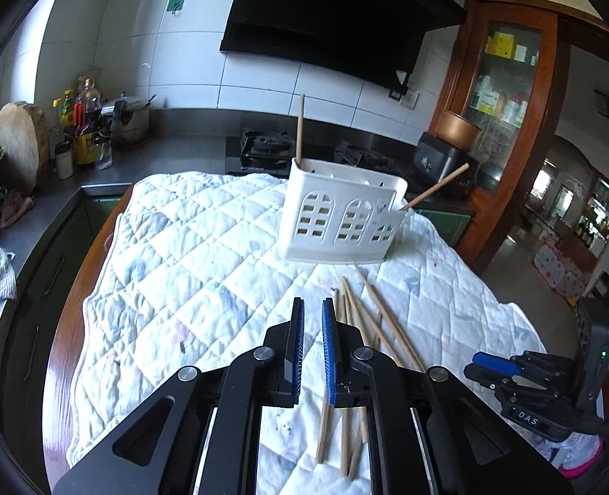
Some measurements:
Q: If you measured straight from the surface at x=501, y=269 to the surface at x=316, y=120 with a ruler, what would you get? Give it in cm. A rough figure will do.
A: 267 cm
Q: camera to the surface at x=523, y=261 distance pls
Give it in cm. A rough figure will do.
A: 258 cm
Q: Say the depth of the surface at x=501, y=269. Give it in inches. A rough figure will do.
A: 86 in
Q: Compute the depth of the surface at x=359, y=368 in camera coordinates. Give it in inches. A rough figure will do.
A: 3 in
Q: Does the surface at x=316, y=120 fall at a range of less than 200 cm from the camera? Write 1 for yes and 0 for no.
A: 1
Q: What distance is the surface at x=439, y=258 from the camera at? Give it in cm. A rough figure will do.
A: 49 cm
